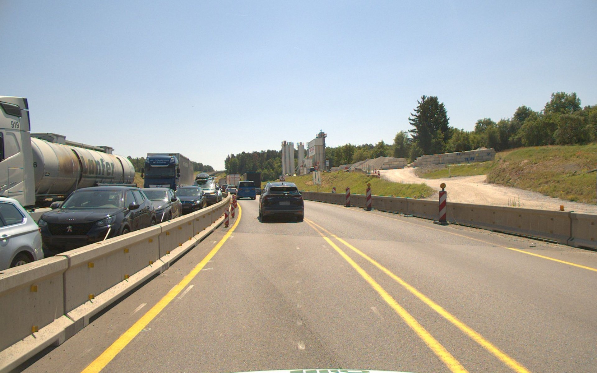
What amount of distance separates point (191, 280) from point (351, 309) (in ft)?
10.8

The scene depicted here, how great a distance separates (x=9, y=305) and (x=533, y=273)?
25.7 feet

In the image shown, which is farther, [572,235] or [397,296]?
[572,235]

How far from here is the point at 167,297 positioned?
23.2ft

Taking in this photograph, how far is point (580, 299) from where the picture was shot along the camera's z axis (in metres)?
6.65

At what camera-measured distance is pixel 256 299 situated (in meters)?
6.87

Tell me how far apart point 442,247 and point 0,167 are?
11172mm

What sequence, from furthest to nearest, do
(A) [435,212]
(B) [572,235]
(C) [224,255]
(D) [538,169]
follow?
(D) [538,169] > (A) [435,212] > (B) [572,235] > (C) [224,255]

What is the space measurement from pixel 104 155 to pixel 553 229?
1789cm

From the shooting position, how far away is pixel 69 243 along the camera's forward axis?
32.6 ft

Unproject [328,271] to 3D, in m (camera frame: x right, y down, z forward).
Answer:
(0.46, 1.52, 9.04)

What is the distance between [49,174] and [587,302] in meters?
15.1

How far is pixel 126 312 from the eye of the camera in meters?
6.32

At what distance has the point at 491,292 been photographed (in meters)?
7.14

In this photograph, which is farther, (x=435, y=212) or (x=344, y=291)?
(x=435, y=212)

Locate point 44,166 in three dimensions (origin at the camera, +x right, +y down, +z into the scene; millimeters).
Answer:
(-8036, -515, 15604)

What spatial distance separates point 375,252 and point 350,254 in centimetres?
60

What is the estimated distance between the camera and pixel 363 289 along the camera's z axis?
750 cm

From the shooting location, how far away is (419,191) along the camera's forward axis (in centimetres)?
5202

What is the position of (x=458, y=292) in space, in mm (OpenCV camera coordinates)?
(2206, 1481, 7126)

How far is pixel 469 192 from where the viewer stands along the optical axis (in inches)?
1767

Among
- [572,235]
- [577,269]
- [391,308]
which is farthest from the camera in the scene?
[572,235]

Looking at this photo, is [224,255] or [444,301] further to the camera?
[224,255]
